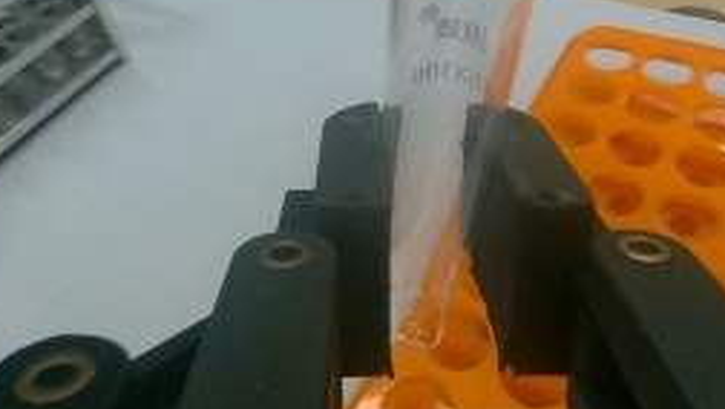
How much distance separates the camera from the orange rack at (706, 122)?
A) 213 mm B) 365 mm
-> A)
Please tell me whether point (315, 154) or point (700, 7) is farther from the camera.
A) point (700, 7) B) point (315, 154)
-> A)
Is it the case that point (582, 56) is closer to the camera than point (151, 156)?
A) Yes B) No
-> A)
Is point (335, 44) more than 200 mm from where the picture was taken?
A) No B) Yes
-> B)
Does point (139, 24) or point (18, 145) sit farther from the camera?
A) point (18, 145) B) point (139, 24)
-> B)
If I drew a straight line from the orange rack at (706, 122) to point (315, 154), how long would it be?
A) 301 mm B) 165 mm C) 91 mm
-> B)
